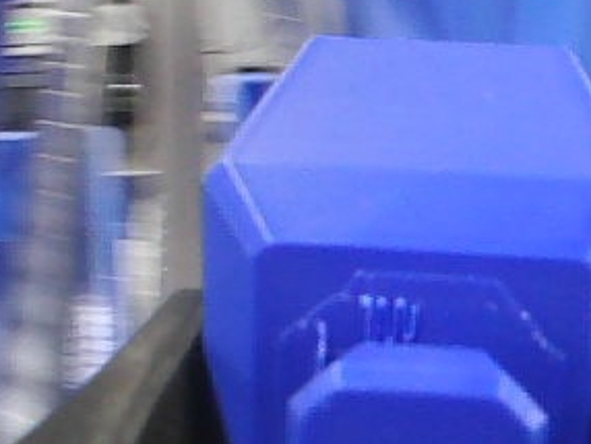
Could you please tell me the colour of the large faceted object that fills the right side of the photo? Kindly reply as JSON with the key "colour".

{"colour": "blue"}

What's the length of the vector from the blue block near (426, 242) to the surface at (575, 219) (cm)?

1.5

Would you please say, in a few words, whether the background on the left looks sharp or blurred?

Blurred

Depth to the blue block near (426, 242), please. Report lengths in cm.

9.2

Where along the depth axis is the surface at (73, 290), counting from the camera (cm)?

60.5

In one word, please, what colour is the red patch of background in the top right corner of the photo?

Blue

